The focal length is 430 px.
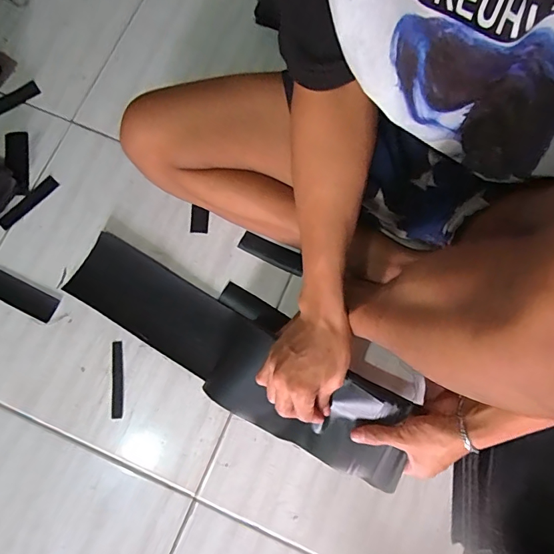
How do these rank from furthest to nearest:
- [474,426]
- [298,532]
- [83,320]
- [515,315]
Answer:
[83,320]
[298,532]
[474,426]
[515,315]

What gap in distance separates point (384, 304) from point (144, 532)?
436mm

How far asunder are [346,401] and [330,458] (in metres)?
0.070

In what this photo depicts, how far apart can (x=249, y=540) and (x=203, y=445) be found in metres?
0.128

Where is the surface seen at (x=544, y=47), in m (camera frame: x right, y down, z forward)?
(0.144, -0.123, 0.233)

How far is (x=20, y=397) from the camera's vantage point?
57.6 cm

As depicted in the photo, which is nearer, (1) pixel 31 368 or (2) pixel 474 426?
(2) pixel 474 426

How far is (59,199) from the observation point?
0.625 meters

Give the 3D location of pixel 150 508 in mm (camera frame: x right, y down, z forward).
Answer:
(-160, 293, 547)

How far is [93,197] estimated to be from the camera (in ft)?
2.050

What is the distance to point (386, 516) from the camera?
0.542 metres

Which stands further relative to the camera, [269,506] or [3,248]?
[3,248]

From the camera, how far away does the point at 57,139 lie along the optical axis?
2.126ft

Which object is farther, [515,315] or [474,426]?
[474,426]

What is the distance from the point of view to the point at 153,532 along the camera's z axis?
542 mm

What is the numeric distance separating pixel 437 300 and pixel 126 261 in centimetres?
46.9

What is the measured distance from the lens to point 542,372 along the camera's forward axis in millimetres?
166

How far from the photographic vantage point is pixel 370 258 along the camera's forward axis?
22.49 inches

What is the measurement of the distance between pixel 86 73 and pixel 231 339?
1.561 ft

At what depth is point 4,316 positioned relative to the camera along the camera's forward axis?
23.62 inches

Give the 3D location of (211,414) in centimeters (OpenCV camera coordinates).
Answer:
(-8.5, 18.1, 56.8)

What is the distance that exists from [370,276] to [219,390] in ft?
0.787

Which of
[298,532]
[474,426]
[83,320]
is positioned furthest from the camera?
[83,320]
